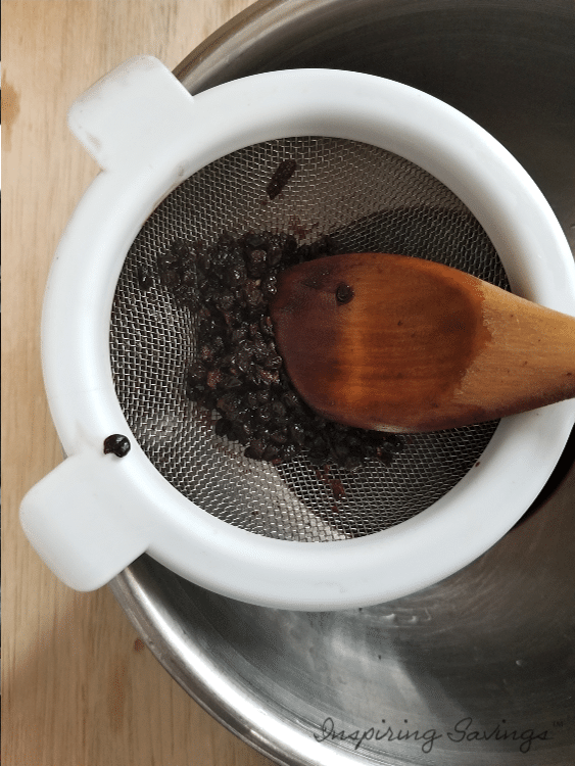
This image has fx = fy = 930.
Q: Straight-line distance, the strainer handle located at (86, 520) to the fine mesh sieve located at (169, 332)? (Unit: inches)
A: 2.8
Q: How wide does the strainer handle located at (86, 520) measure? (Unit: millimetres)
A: 34
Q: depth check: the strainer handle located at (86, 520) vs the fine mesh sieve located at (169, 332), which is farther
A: fine mesh sieve
